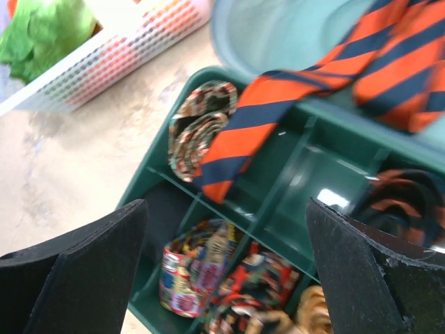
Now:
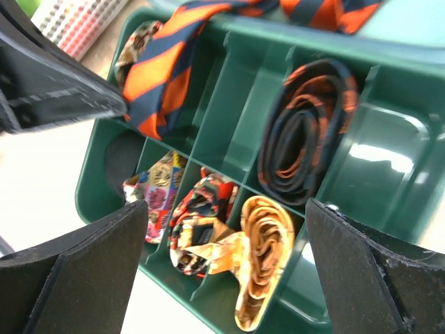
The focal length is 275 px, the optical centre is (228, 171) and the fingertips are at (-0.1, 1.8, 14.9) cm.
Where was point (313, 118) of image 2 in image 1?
[404, 226]
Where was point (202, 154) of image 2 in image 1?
[262, 231]
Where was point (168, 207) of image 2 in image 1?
[216, 284]
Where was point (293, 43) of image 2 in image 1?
[387, 146]
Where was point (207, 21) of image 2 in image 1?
[297, 101]
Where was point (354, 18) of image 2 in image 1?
[421, 121]
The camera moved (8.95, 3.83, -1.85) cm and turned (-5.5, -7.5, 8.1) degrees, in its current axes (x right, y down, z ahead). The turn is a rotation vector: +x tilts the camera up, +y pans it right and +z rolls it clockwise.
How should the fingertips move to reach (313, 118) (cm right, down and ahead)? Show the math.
Match in image 1: (404, 226)
Lens distortion: small
Corrected for the turn = (404, 226) rotated by (5.5, 7.5, -8.1) degrees = (462, 173)
Disparity in x = 462 − 313 = 149 px
Pixels from centre = 462 − 228 = 234 px
Depth = (focal length × move right − pixels from centre × move ahead) / disparity = (275 × 8.95 − 234 × (-1.85)) / 149 = (2461.25 − (-432.9)) / 149 = 2894.15 / 149 = 19.4 cm
Right of the camera = (x − centre x) × depth / focal length = (313 − 228) × 19.4 / 275 = 6.0 cm
Down from the camera = (y − centre y) × depth / focal length = (118 − 171) × 19.4 / 275 = -3.7 cm
Offset = (right, down, depth) − fingertips = (6.0, -3.7, 19.4) − (-0.1, 1.8, 14.9) = (6.1, -5.5, 4.5) cm
If I closed now, would that point be between the fingertips? no
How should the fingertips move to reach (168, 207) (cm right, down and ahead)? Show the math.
Match in image 1: (216, 284)
Lens distortion: small
Corrected for the turn = (216, 284) rotated by (5.5, 7.5, -8.1) degrees = (266, 253)
Disparity in x = 266 − 168 = 98 px
Pixels from centre = 266 − 228 = 38 px
Depth = (focal length × move right − pixels from centre × move ahead) / disparity = (275 × 8.95 − 38 × (-1.85)) / 98 = (2461.25 − (-70.3)) / 98 = 2531.55 / 98 = 25.8 cm
Right of the camera = (x − centre x) × depth / focal length = (168 − 228) × 25.8 / 275 = -5.6 cm
Down from the camera = (y − centre y) × depth / focal length = (207 − 171) × 25.8 / 275 = 3.4 cm
Offset = (right, down, depth) − fingertips = (-5.6, 3.4, 25.8) − (-0.1, 1.8, 14.9) = (-5.5, 1.6, 10.9) cm
If I closed now, would that point be between the fingertips? no
